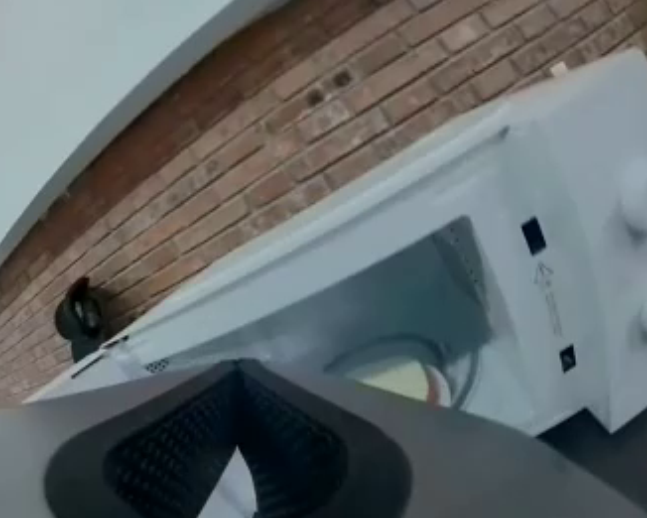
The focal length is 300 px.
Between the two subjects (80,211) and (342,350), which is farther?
(80,211)

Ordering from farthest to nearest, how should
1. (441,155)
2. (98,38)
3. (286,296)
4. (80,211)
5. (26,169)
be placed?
(80,211) > (26,169) > (98,38) > (286,296) > (441,155)

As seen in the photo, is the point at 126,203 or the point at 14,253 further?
the point at 14,253

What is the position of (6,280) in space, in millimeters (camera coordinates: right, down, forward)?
(-1339, 154, 845)

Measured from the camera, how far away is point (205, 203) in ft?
2.24

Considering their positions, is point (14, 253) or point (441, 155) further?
point (14, 253)

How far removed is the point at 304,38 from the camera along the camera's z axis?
1.829ft

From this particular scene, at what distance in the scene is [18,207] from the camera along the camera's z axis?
0.59 metres

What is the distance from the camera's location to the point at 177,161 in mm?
655

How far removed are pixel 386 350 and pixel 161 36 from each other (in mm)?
697

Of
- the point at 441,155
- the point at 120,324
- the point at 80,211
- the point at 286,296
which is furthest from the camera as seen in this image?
the point at 120,324

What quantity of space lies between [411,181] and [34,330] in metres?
1.50

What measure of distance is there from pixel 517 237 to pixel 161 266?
796 millimetres

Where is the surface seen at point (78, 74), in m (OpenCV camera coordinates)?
(-0.567, -0.438, 0.468)

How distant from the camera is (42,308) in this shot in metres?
0.85

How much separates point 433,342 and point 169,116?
0.73m

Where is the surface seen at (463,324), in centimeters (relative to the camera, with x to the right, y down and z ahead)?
(16.8, 7.9, 36.0)

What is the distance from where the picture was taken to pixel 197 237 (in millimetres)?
709

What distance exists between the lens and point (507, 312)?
20.2cm

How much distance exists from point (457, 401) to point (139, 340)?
290mm

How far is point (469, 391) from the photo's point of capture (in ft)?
0.92

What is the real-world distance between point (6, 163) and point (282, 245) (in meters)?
1.01

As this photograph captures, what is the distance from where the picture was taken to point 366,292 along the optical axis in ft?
1.45
